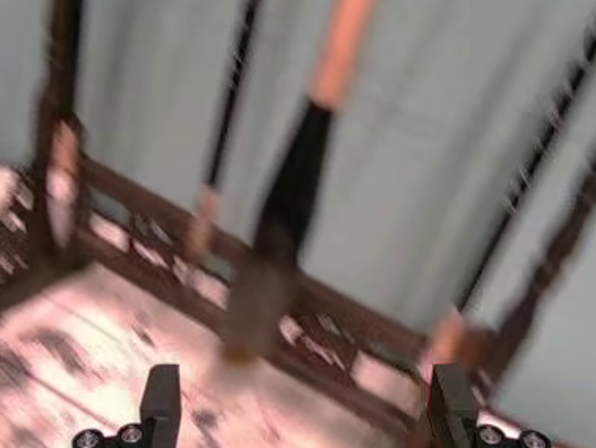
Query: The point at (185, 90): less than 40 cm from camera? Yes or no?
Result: no
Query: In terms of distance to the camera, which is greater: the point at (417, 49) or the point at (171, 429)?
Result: My answer is the point at (417, 49).
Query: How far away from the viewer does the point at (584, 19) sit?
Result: I'd say 41.5 cm.
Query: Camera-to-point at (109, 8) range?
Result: 50.4 cm or so.
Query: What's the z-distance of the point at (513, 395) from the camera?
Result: Somewhere near 56.8 cm.
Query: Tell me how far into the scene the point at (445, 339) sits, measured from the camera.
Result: Approximately 35.4 cm.
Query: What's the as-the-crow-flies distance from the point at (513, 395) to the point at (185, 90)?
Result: Roughly 39.4 cm in a straight line.
